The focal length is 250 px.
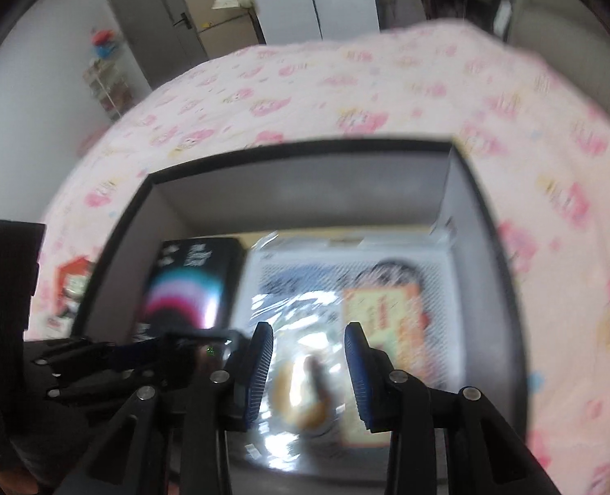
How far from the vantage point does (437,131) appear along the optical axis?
0.301 metres

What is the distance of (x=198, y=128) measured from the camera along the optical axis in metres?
0.468

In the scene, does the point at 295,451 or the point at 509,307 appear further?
the point at 295,451

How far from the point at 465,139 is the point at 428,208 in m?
0.175

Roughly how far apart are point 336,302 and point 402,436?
12.2 cm

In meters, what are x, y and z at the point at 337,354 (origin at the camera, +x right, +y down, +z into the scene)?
(0.021, 0.068, 0.149)

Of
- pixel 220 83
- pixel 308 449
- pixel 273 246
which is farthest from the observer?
pixel 220 83

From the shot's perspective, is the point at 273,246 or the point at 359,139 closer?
the point at 359,139

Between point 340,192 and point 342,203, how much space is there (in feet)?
0.042

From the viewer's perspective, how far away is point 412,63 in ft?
1.602

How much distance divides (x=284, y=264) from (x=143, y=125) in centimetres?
71.3

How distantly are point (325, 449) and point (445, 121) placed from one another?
0.427 m

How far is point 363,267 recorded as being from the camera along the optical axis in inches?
7.12

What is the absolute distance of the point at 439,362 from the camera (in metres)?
0.129

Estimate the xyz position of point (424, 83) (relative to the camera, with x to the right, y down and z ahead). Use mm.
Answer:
(245, -347, 403)

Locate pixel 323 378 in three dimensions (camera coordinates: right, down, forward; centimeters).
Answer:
(1.2, 8.2, 14.3)

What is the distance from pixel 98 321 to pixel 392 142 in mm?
282

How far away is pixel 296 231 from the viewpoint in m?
0.237

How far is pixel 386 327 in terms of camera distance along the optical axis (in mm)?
151

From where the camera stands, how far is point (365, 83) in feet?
1.436

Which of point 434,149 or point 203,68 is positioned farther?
point 203,68

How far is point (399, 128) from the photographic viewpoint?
32.1cm

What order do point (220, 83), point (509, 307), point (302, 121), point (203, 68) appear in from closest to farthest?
point (509, 307)
point (302, 121)
point (220, 83)
point (203, 68)
